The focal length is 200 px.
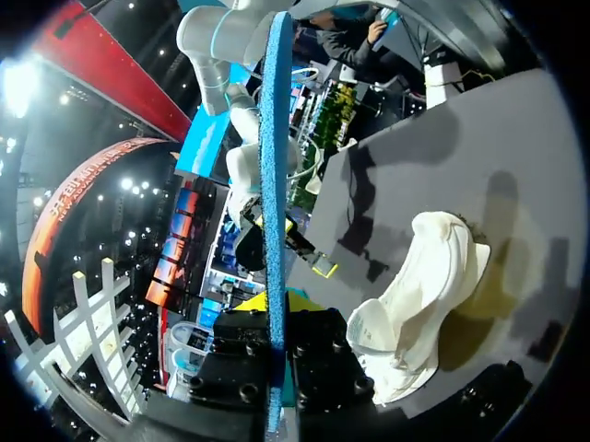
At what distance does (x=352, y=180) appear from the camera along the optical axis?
63.0 centimetres

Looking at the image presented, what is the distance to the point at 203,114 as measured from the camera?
6.570 ft

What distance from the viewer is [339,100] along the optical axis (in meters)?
2.23

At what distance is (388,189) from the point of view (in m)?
0.42

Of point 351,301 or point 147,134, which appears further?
point 147,134

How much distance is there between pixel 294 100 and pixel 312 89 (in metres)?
0.31

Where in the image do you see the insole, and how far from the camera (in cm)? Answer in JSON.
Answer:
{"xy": [275, 174], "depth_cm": 5.7}

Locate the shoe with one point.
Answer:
[419, 299]

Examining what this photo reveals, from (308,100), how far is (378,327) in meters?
2.74

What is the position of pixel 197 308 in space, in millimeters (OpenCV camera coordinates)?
(-3046, 2950, 5592)

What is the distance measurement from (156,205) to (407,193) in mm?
6619

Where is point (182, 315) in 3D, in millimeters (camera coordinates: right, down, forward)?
(-3600, 3250, 5398)

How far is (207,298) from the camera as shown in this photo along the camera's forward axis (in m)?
5.68

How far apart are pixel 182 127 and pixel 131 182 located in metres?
2.08

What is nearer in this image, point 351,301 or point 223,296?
point 351,301

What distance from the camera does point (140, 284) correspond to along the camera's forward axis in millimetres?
5014

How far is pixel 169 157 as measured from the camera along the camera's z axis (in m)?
4.98

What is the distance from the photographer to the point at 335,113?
7.523 ft

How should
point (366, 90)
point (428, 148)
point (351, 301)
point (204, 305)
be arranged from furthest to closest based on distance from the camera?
point (204, 305) > point (366, 90) > point (351, 301) > point (428, 148)
